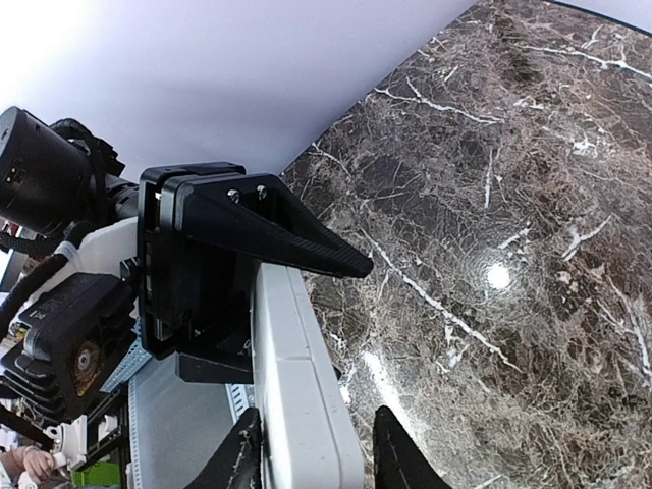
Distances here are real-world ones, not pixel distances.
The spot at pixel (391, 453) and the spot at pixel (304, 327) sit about 4.3 cm from each other.
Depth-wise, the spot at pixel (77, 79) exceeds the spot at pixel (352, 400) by 10.2 cm.
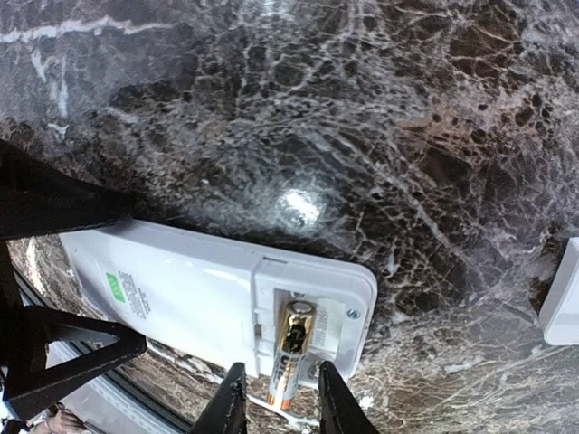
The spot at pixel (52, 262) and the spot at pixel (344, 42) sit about 21.8 cm from each other.
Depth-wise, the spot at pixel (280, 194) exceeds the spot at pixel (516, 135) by 3.1 cm.
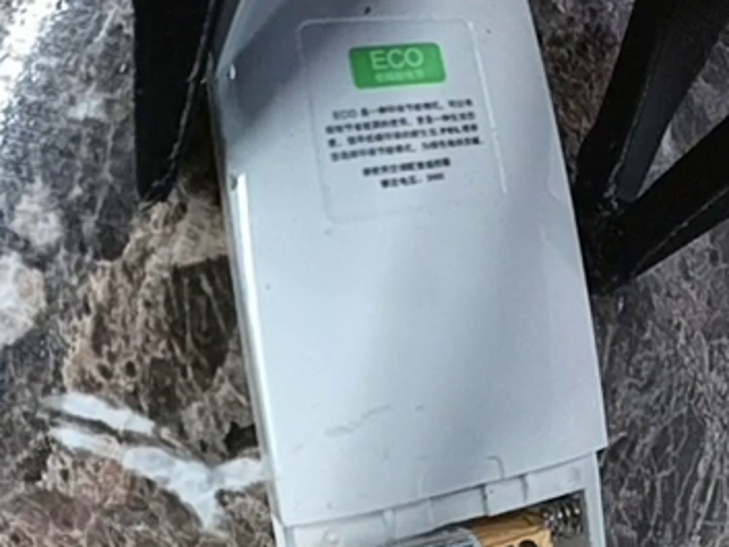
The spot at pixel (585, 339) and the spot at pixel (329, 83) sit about 5.6 cm from each other.
